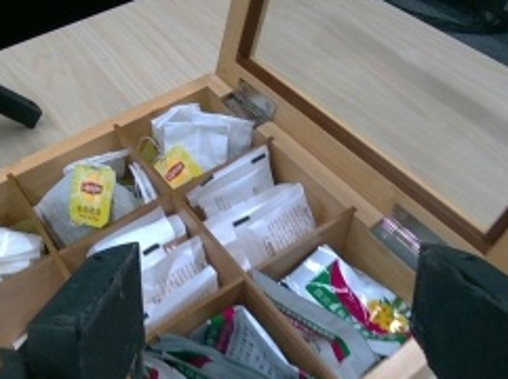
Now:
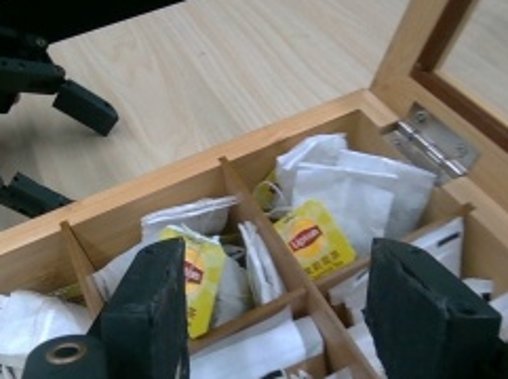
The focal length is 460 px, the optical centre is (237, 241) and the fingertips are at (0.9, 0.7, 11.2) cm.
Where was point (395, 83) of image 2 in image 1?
[228, 67]
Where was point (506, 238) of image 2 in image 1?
[291, 154]
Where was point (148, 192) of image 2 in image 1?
[67, 150]
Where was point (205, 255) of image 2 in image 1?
[103, 176]
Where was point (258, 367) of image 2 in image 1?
[144, 243]
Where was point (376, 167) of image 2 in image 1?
[216, 121]
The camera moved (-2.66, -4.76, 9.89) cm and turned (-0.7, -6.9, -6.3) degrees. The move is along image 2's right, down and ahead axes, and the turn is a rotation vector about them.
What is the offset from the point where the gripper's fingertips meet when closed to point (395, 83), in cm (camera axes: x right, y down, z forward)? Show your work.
Same point in image 1: (228, 67)
Lens distortion: small
Without the rotation = (228, 67) rotated by (0.7, 6.9, 6.3) degrees = (303, 62)
Disparity in x = 303 - 395 = -92 px
Pixels from centre = 303 - 237 = 66 px
Depth = (focal length * move right - pixels from centre * move ahead) / disparity = (460 * (-2.66) - 66 * 9.89) / (-92) = (-1223.6 - 652.74) / (-92) = -1876.34 / (-92) = 20.4 cm
Right of the camera = (x - centre x) * depth / focal length = (395 - 237) * 20.4 / 460 = 7.0 cm
Down from the camera = (y - centre y) * depth / focal length = (83 - 241) * 20.4 / 460 = -7.0 cm
Offset = (right, down, depth) - fingertips = (7.0, -7.0, 20.4) - (0.9, 0.7, 11.2) = (6.1, -7.7, 9.2) cm
If I closed now, would that point be between the fingertips? no
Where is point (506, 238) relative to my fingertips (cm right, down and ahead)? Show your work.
Same point in image 1: (291, 154)
Lens distortion: small
Without the rotation = (291, 154) rotated by (0.7, 6.9, 6.3) degrees = (358, 156)
Disparity in x = 358 - 506 = -148 px
Pixels from centre = 358 - 237 = 121 px
Depth = (focal length * move right - pixels from centre * move ahead) / disparity = (460 * (-2.66) - 121 * 9.89) / (-148) = (-1223.6 - 1196.69) / (-148) = -2420.29 / (-148) = 16.4 cm
Right of the camera = (x - centre x) * depth / focal length = (506 - 237) * 16.4 / 460 = 9.6 cm
Down from the camera = (y - centre y) * depth / focal length = (238 - 241) * 16.4 / 460 = -0.1 cm
Offset = (right, down, depth) - fingertips = (9.6, -0.1, 16.4) - (0.9, 0.7, 11.2) = (8.7, -0.8, 5.2) cm
If I closed now, would that point be between the fingertips? no
